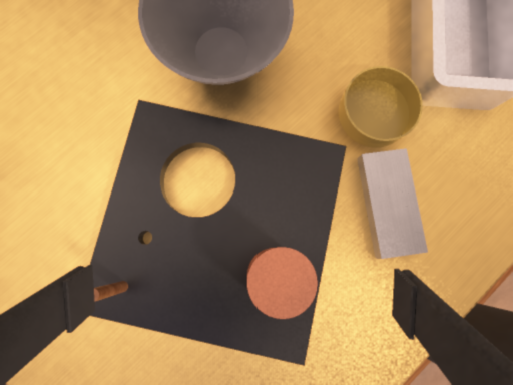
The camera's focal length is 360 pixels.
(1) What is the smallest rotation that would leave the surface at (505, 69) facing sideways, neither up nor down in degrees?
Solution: 0 degrees
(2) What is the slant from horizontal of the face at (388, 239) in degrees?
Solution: 0 degrees
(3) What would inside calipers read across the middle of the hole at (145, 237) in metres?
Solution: 0.009 m
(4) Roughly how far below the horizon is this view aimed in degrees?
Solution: 81 degrees
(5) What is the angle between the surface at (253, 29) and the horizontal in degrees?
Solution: 56 degrees
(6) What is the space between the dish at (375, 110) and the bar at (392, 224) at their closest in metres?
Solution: 0.005 m
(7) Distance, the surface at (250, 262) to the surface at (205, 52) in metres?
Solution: 0.148 m
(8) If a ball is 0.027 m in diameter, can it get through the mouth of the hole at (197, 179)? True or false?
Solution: true
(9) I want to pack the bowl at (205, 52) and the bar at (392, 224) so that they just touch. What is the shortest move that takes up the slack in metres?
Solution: 0.083 m
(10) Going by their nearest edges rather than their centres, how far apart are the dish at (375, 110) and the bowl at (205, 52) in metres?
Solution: 0.052 m
